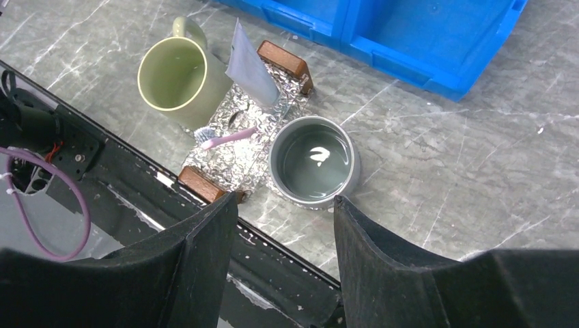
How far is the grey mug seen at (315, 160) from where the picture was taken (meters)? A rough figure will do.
0.39 meters.
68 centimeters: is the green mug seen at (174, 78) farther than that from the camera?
No.
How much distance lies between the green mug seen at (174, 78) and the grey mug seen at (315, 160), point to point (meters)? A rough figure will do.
0.23 meters.
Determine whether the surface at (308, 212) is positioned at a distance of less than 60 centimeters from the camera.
Yes.
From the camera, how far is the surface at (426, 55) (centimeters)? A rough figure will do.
38 centimeters.
